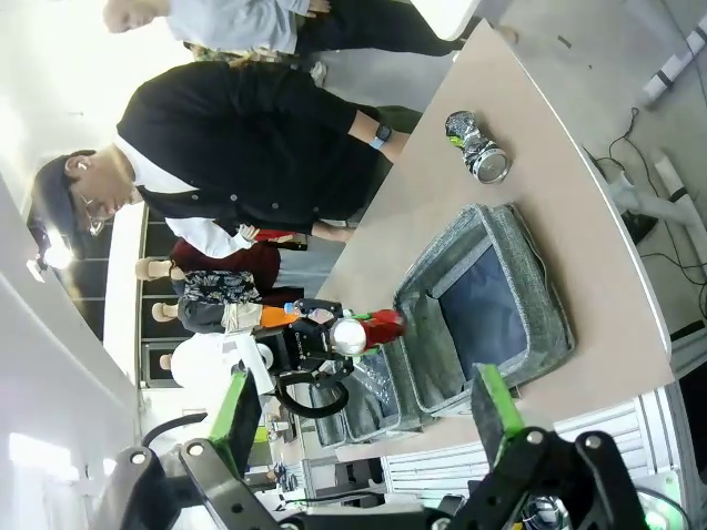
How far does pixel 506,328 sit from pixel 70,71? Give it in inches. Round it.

The segment joining pixel 70,71 and pixel 506,328 has a length of 170in.

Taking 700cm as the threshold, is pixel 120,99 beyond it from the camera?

No

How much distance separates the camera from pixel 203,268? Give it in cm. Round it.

In camera coordinates, pixel 203,268 has a depth of 223cm.

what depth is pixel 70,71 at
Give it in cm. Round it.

The z-distance from the camera to pixel 70,71 is 291cm.

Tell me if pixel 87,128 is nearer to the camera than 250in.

Yes

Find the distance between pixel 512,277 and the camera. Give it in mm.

The z-distance from the camera to pixel 512,277 is 440mm.

